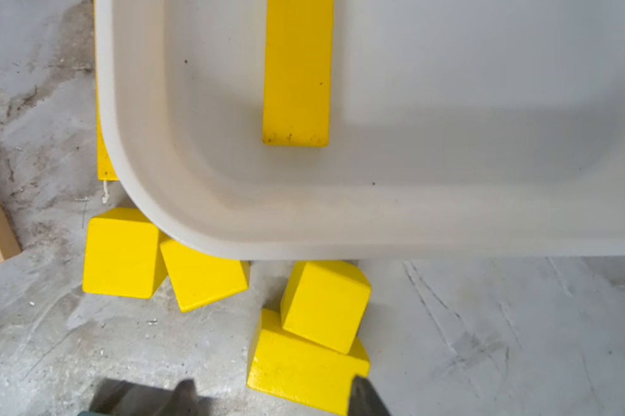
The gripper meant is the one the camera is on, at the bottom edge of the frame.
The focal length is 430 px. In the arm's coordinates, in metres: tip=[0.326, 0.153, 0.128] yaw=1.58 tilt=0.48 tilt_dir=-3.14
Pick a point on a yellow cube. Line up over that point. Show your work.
Yellow cube: at (327, 305)
Where the gripper would land: (275, 277)
Offset right in the picture ~ 0.022 m
Offset up in the picture ~ -0.004 m
Picture right, in the arm's axes = (cos(yaw), sin(yaw)) = (cos(1.58), sin(1.58)) = (-0.009, 1.000)
Picture up, in the arm's axes = (-sin(yaw), cos(yaw)) = (-1.000, -0.009)
Move = offset right * picture right + offset up * picture up = 0.022 * (-0.009, 1.000) + (-0.004) * (-1.000, -0.009) = (0.004, 0.022) m
Target = tip + move = (0.326, 0.153) + (0.004, 0.022) = (0.330, 0.175) m
Length of the move = sqrt(0.004**2 + 0.022**2) = 0.022 m
Lined up before moving (within 0.02 m)? 0.022 >= 0.02, so no
